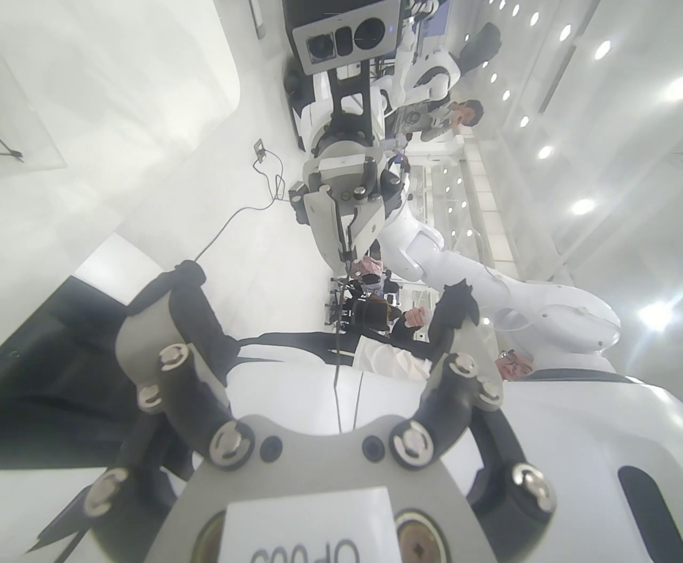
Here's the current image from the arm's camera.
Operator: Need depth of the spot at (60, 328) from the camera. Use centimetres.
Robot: 49cm
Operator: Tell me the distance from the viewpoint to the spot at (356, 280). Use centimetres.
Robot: 425cm
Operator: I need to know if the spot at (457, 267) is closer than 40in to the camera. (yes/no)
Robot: Yes
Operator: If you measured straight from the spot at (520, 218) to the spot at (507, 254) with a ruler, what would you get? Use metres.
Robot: 0.71m
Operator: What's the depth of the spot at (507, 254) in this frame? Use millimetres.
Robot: 4588mm
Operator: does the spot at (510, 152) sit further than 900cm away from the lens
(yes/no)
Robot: No
